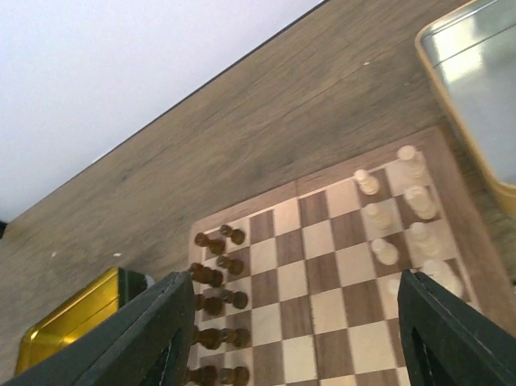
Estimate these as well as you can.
Does the hand have to go higher or lower in its camera image to point at the board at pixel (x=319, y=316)?
down
you're the gripper. is the dark pawn at pixel (x=235, y=234) less than 60 centimeters from your fingertips?
yes
Gripper needs to go left or right to reach the board?
right
